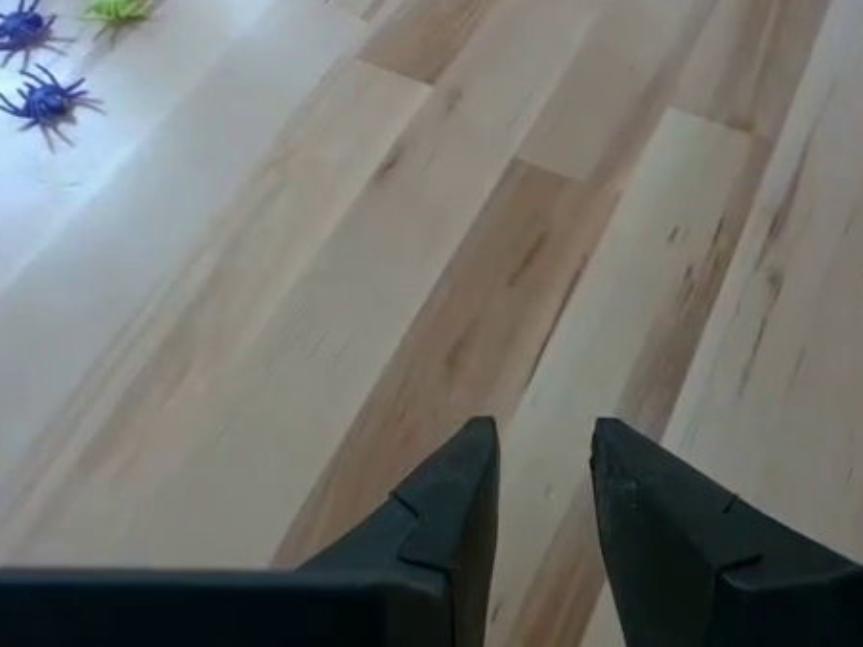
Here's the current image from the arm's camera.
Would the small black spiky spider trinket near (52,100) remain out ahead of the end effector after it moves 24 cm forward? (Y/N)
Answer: N
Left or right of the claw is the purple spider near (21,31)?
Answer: left
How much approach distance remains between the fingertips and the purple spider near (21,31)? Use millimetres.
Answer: approximately 198 mm
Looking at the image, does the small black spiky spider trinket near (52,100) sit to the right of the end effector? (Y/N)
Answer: N
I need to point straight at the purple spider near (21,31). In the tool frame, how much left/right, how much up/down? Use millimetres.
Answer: 216 mm left, 92 mm up
